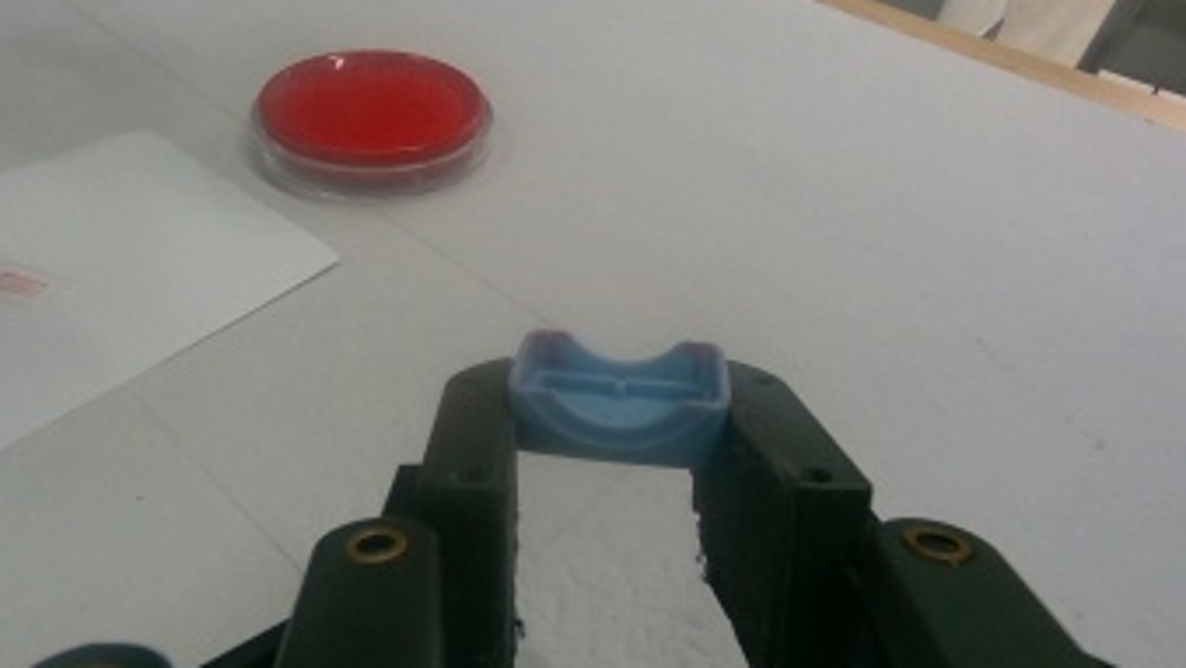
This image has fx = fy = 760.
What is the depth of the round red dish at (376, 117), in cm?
24.8
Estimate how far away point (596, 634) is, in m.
0.15
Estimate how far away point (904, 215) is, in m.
0.26
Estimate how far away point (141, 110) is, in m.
0.27
